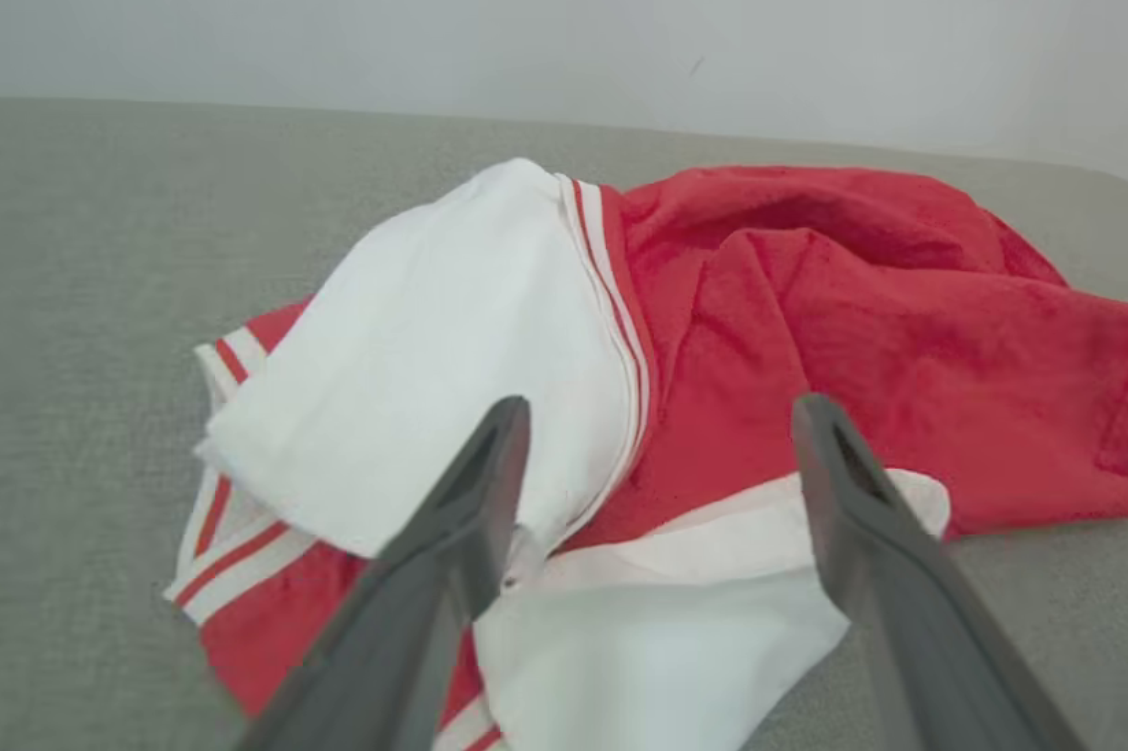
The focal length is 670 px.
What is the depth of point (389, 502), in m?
0.148
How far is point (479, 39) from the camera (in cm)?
51.5
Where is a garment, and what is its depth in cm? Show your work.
Location: (669, 532)
Endpoints: (479, 175), (809, 667)
Size in pixels = sqrt((809 - 479)**2 + (667 - 175)**2) = 592 px
Physical size ~ 17.1 cm
Depth = focal length * physical size / size in pixels = 670 * 17.1 / 592 = 19.4 cm
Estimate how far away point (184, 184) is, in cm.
27.3
